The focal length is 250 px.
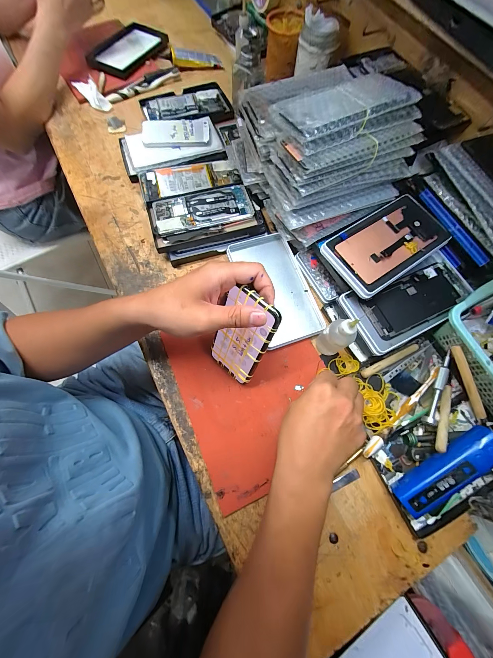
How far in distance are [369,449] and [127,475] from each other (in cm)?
30.5

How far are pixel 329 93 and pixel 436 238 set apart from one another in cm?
24.6

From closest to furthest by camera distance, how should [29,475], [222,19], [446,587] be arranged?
[29,475]
[446,587]
[222,19]

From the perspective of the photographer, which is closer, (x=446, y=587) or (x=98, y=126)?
(x=446, y=587)

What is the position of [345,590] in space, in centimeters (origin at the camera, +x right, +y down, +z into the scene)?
(11.4, 29.9, 28.6)

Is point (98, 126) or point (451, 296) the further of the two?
point (98, 126)

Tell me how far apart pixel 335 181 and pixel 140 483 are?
467 millimetres

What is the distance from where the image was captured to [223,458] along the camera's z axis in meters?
0.32

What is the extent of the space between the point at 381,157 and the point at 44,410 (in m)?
0.54

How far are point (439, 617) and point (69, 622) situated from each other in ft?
1.33

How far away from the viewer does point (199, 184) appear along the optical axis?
43.9 centimetres

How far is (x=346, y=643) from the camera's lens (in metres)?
0.28

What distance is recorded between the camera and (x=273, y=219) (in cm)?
41.8

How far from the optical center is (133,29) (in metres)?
0.56

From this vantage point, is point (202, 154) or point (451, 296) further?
point (202, 154)

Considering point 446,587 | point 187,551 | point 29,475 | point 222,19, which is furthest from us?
point 222,19

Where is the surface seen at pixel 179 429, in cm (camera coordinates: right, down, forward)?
(-9.1, 13.5, 33.7)

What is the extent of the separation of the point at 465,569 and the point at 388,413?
0.872 feet

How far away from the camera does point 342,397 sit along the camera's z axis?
0.27m

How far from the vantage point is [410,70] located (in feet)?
1.25

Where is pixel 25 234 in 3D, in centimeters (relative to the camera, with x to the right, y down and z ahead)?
(-57.8, -24.7, 65.6)

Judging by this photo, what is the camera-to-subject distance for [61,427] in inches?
12.16

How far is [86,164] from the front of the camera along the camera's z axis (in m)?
0.47
